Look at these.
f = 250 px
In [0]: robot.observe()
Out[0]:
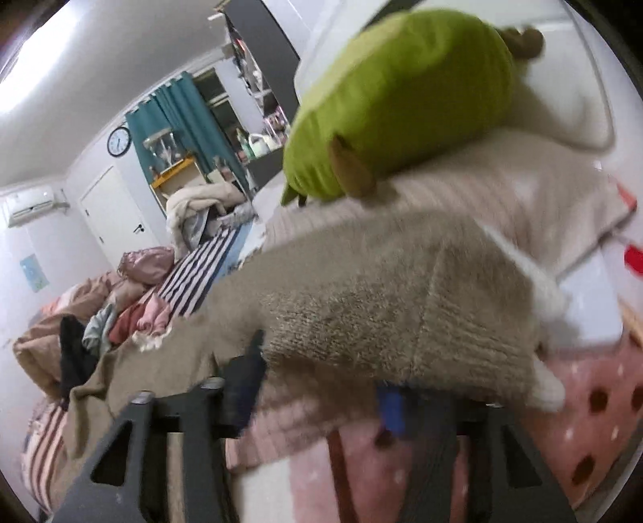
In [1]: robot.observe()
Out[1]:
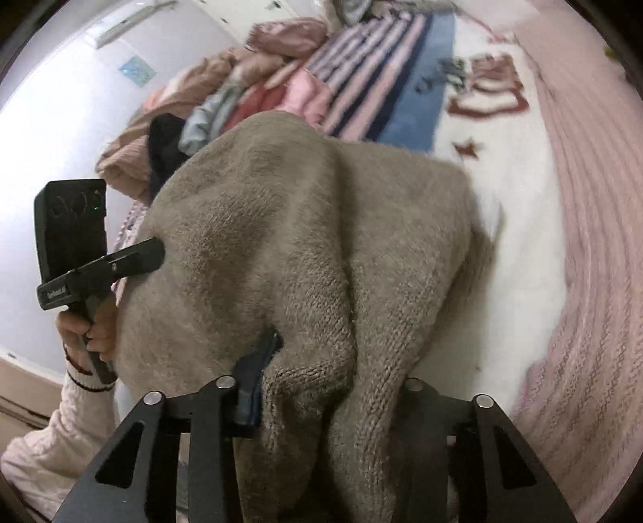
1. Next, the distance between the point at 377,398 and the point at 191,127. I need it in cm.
about 44.3 cm
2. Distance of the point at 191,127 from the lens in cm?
about 32.4 cm
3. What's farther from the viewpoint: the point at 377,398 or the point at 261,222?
the point at 261,222
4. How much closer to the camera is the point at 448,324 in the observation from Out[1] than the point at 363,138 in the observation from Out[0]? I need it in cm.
4.9 cm
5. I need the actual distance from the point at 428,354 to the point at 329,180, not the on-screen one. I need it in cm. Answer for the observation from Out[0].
about 23.6 cm
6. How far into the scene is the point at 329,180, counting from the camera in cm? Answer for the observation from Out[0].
about 26.6 cm
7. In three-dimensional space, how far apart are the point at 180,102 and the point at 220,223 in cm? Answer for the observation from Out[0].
about 189.0 cm
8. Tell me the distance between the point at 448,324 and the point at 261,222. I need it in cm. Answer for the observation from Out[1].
about 11.5 cm
